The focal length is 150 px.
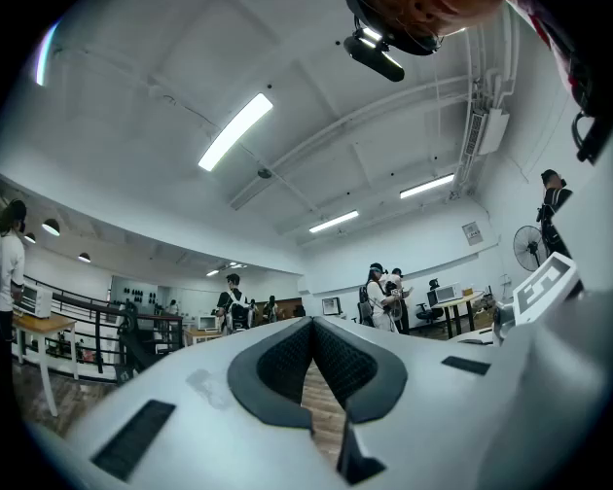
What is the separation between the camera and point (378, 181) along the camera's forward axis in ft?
9.315

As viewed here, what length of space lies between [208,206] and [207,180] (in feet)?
1.747

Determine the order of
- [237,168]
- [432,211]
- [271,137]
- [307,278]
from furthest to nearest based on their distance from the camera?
[307,278] → [432,211] → [237,168] → [271,137]

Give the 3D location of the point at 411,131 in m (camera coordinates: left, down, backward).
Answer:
(-1.716, -1.880, -1.743)

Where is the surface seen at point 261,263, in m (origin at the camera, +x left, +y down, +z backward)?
(1.048, 0.440, -3.306)

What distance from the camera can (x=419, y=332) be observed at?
97.53 inches

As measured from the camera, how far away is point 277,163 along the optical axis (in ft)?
7.344

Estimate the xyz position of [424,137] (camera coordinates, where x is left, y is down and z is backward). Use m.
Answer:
(-2.049, -1.884, -1.782)

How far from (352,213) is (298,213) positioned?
1.460m

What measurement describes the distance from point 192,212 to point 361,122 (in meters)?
3.106

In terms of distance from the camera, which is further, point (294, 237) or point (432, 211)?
point (294, 237)

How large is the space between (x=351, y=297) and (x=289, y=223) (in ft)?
9.021

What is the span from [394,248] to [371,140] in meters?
2.690

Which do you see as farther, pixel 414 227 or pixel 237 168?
pixel 414 227

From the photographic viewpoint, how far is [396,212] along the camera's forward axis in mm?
3365

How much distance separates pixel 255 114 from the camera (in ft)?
3.623

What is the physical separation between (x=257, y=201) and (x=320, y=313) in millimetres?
3631

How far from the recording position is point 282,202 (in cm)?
329.3

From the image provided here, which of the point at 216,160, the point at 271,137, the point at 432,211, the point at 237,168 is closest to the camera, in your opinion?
the point at 216,160

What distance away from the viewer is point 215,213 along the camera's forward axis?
2610 millimetres

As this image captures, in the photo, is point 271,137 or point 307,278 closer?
point 271,137

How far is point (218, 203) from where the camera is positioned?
270.9cm

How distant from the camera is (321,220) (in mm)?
3857
